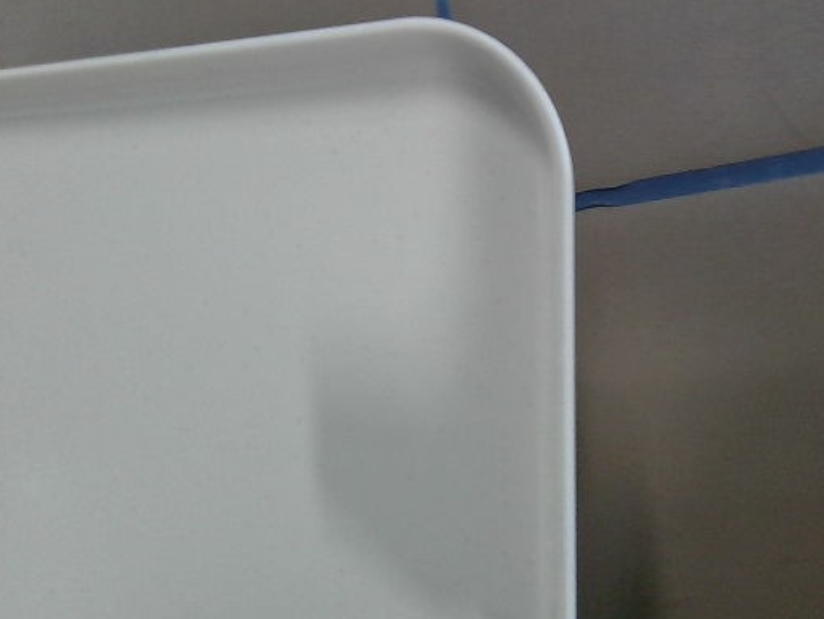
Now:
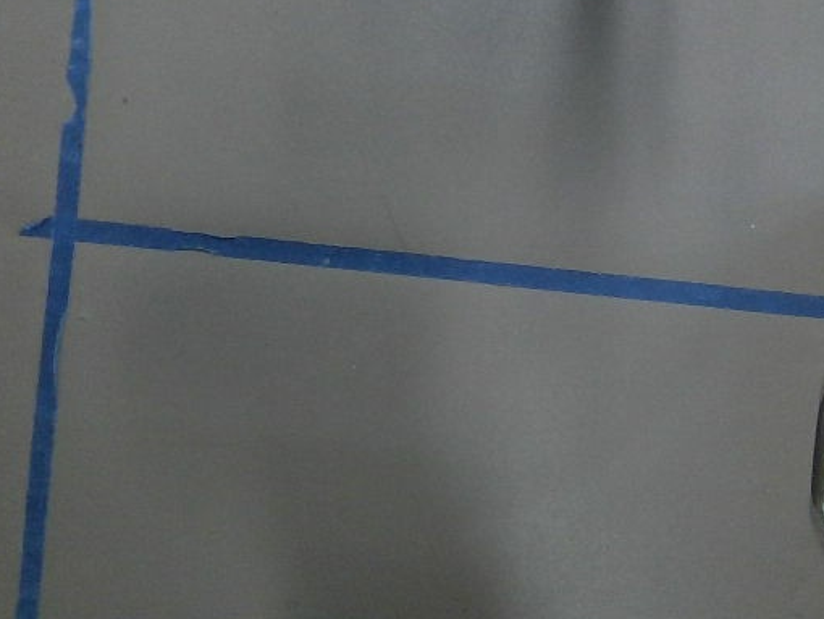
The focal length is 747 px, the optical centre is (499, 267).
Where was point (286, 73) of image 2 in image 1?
[642, 14]
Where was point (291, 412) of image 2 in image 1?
[727, 347]
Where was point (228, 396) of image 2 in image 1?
[657, 343]
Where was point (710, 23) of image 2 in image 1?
out of view
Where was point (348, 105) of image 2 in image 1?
[710, 22]
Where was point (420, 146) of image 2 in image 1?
[799, 35]
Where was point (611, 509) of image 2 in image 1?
out of view
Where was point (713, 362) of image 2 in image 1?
out of view
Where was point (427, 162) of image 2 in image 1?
[810, 49]
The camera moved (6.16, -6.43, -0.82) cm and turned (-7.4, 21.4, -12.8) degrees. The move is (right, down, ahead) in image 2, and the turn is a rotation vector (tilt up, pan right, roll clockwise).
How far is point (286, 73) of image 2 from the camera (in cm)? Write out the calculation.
In image 1: (642, 14)
Lens distortion: small
Corrected for the turn = (642, 14) rotated by (7.4, -21.4, 12.8) degrees = (428, -86)
Disparity in y = -86 - 73 = -159 px
Pixels from centre = -86 - 267 = -353 px
Depth = (focal length * move down - pixels from centre * move ahead) / disparity = (747 * (-6.43) - (-353) * (-0.82)) / (-159) = (-4803.21 - 289.46) / (-159) = -5092.67 / (-159) = 32.0 cm
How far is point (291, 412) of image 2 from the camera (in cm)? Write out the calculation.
In image 1: (727, 347)
Lens distortion: small
Corrected for the turn = (727, 347) rotated by (7.4, -21.4, 12.8) degrees = (431, 264)
Disparity in y = 264 - 412 = -148 px
Pixels from centre = 264 - 267 = -3 px
Depth = (focal length * move down - pixels from centre * move ahead) / disparity = (747 * (-6.43) - (-3) * (-0.82)) / (-148) = (-4803.21 - 2.46) / (-148) = -4805.67 / (-148) = 32.5 cm
